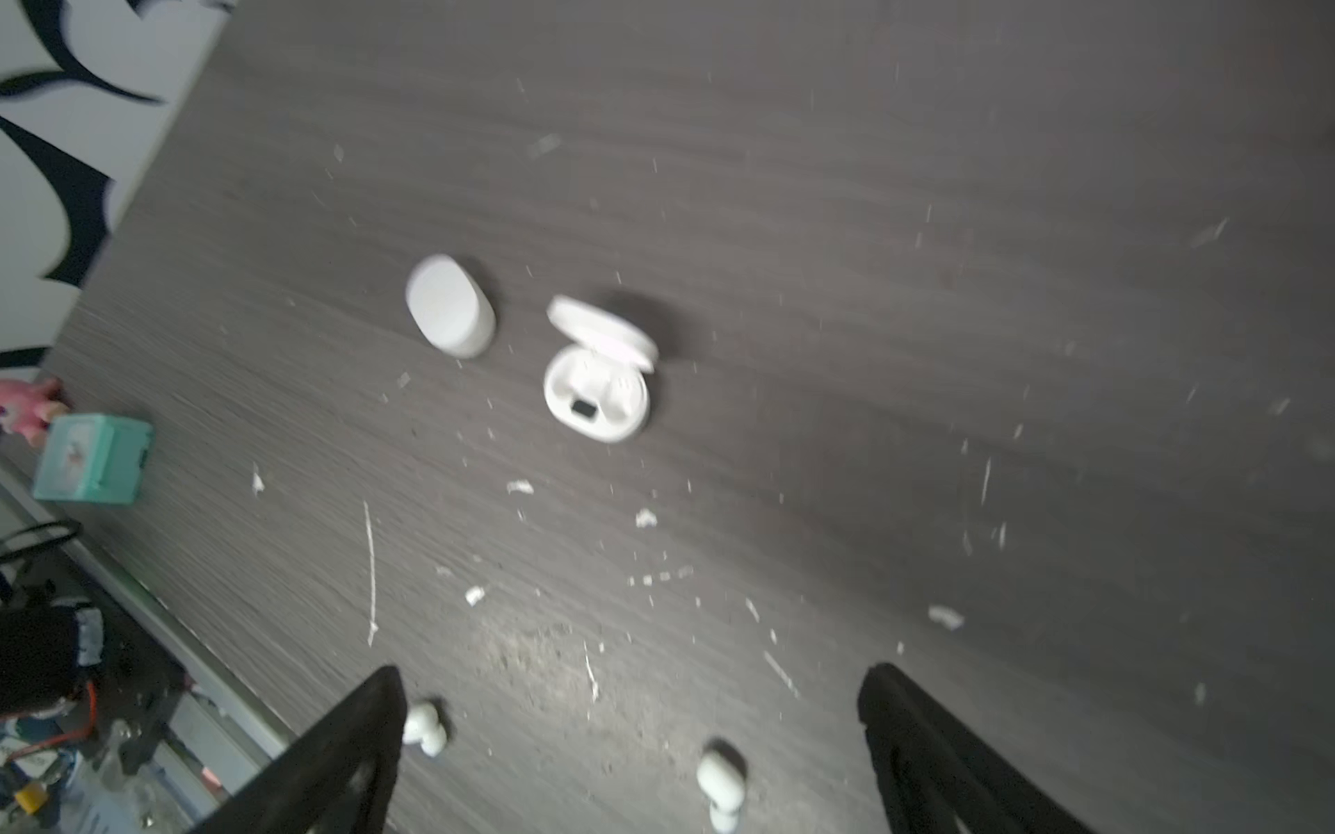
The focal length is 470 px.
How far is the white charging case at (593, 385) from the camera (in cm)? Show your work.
Physical span ≈ 6.1 cm
Edges: (585, 434), (606, 312)
Span in the image = √((606 - 585)² + (434 - 312)²) = 124 px
Distance = focal length × physical span / span in the image = 470 × 6.1 / 124 = 23.1 cm
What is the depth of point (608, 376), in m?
0.24
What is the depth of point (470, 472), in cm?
27.8
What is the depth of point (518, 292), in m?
0.30
